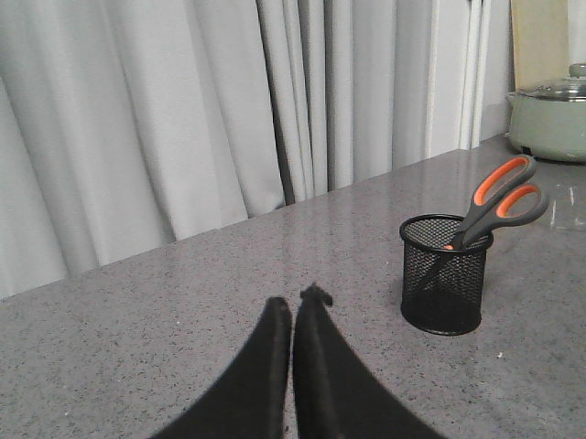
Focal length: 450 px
Which is more close to camera, the point at (572,197) or the point at (191,128)? Answer: Comparing the point at (572,197) with the point at (191,128), the nearer to the camera is the point at (191,128).
The point at (358,105) — depth? In inches, please. Answer: The scene depth at the point at (358,105) is 35.9 inches.
Which object has the greater depth, the point at (33,68) or the point at (307,382)? Answer: Of the point at (33,68) and the point at (307,382), the more remote from the camera is the point at (33,68).
From this vantage point, how far off is the point at (199,267)? In inches, please. Answer: From the look of it, the point at (199,267) is 24.1 inches from the camera.
what depth is the point at (519,191) at
In inches, please. Answer: From the look of it, the point at (519,191) is 17.3 inches from the camera.
I'm wondering how far the point at (358,105) is from the point at (191,128). In inches, please. Answer: From the point at (191,128) to the point at (358,105) it is 15.3 inches.
I need the actual distance from the point at (572,197) to the point at (519,191), not the on-screen one. In inches, please. Answer: The Euclidean distance from the point at (572,197) to the point at (519,191) measures 16.6 inches.
